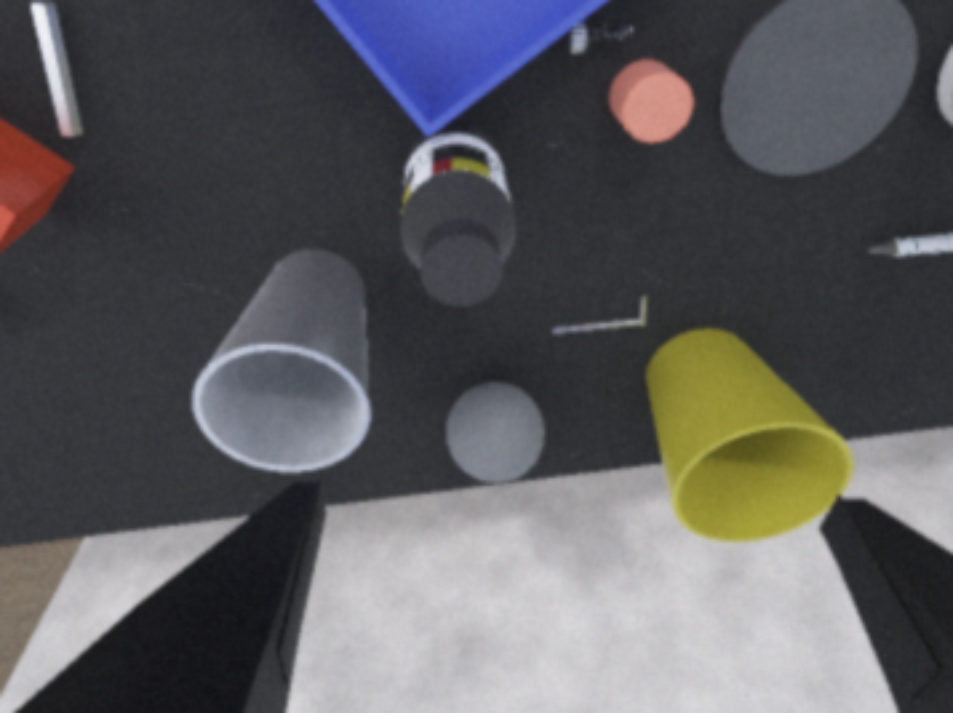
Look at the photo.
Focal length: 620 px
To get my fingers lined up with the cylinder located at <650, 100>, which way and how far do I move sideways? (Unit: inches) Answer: The left-right offset of the cylinder located at <650, 100> with respect to the end effector is 2.3 inches to the right.
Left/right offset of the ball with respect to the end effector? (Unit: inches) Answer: The lateral shift required before the jaws line up with the ball is 0.2 inches to the left.
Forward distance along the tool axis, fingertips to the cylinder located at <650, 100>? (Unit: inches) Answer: Along the tool axis, the cylinder located at <650, 100> sits beyond the tool tip by 7.6 inches.
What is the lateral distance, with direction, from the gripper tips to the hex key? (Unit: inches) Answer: Measured sideways from the fingers, the position of the hex key is 2.4 inches to the right.
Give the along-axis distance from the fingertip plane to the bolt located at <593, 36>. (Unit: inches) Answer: In the pointing direction, the distance still to close between the jaws and the bolt located at <593, 36> is 8.2 inches.
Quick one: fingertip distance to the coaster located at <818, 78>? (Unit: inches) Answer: Measured from the fingertips, the coaster located at <818, 78> is 10.3 inches away.
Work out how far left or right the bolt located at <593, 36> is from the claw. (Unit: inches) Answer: The lateral move that lines the hand up with the bolt located at <593, 36> is 1.3 inches to the right.
